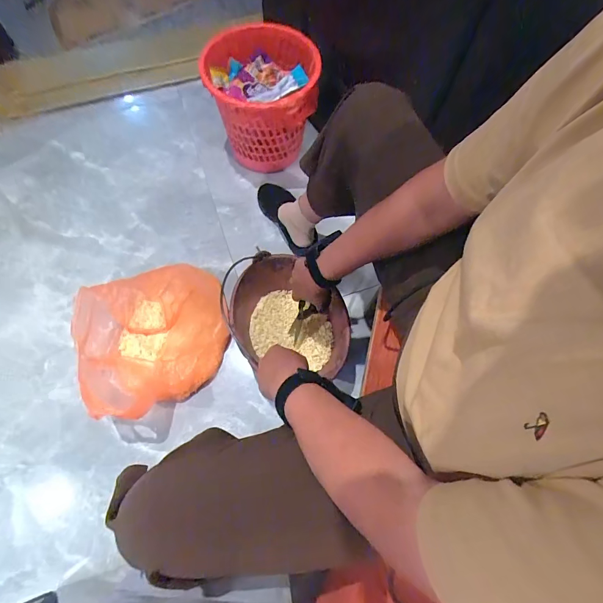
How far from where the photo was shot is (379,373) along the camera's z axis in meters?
0.577

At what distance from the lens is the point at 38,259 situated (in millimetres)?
887

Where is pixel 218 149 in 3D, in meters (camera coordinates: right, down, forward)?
(-0.236, -0.434, 1.015)

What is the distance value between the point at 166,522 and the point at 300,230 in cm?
66.8

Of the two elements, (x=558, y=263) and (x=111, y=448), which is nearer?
(x=558, y=263)

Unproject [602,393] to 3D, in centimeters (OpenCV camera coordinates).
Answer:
(13.0, 4.0, 15.4)

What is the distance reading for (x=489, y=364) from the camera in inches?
9.18

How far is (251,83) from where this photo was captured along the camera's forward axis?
0.887 meters

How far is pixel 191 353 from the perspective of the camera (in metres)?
0.758

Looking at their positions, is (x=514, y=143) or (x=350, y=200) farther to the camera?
(x=350, y=200)

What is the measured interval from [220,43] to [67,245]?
619 millimetres

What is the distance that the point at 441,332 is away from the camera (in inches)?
13.46

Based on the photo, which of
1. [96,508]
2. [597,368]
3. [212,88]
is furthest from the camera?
[212,88]

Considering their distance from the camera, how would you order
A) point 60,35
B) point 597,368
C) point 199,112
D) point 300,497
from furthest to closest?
point 60,35
point 199,112
point 300,497
point 597,368

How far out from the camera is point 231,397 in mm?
807

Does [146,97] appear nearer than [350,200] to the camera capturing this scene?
No

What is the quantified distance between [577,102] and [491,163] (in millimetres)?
89

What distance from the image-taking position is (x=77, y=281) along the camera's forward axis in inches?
35.24

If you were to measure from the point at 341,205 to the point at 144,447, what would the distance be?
0.653 m

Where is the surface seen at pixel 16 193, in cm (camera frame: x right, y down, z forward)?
(-80.7, -30.7, 100.9)

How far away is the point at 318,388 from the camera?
403 millimetres

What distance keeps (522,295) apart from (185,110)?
112.1 cm

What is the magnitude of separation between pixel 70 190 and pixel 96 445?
666mm
